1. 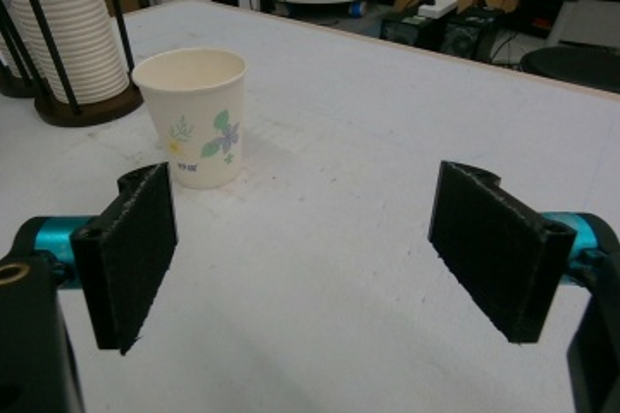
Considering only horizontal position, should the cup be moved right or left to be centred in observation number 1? right
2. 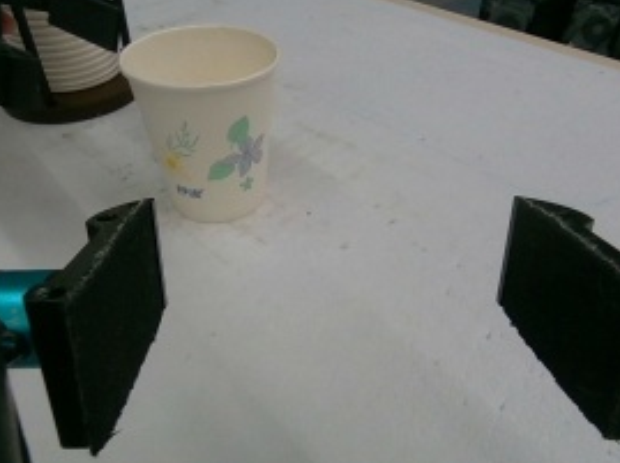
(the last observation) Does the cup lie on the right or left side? left
